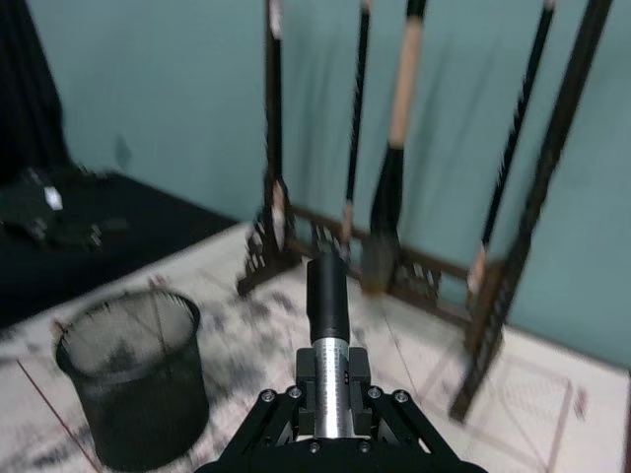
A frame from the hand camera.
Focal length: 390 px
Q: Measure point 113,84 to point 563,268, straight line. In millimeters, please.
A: 691
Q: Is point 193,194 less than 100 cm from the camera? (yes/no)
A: Yes
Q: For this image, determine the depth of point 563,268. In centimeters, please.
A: 37.2
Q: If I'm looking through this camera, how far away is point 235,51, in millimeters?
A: 475
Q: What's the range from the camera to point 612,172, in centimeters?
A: 31.8
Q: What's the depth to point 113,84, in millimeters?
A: 637
